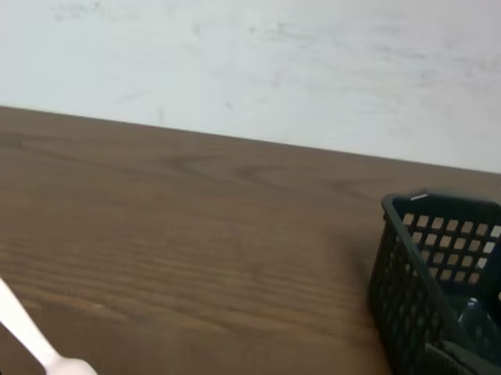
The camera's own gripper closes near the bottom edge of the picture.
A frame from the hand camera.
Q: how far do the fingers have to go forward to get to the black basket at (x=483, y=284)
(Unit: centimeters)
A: Around 23.2 cm
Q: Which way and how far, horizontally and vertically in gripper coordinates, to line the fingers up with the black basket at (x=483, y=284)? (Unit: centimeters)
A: Right by 23.2 cm, then down by 14.7 cm
